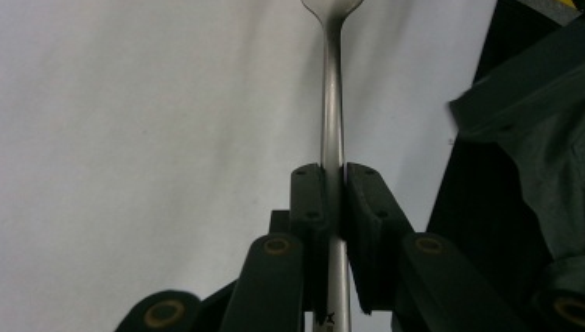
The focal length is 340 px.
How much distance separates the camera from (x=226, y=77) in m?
0.156

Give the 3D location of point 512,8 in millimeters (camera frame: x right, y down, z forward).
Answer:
(205, -146, 305)

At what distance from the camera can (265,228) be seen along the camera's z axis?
0.157 m

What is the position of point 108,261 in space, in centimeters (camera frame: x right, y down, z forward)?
(-7.8, 4.0, 14.5)

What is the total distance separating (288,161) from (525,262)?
202 mm

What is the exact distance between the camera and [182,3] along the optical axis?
153mm

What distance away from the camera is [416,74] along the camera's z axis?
0.570 ft

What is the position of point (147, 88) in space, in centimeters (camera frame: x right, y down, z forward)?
(-6.3, -3.4, 14.9)

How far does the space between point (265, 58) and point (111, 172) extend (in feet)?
0.277

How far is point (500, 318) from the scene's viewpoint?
0.048 meters

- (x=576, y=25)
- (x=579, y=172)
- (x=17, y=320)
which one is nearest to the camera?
(x=576, y=25)

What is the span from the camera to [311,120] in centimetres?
16.3

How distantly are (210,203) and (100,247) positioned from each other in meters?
0.048

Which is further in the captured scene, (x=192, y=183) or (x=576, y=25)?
(x=192, y=183)

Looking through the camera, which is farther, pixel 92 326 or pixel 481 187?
pixel 481 187

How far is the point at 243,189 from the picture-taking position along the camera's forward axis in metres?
0.156

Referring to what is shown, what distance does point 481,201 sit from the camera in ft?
0.801

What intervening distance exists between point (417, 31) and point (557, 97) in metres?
0.105

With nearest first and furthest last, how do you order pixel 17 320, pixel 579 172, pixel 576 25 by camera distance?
pixel 576 25
pixel 17 320
pixel 579 172

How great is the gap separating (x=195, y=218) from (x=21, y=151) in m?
0.074

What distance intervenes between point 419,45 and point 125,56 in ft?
0.466

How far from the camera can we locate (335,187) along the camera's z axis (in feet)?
0.289
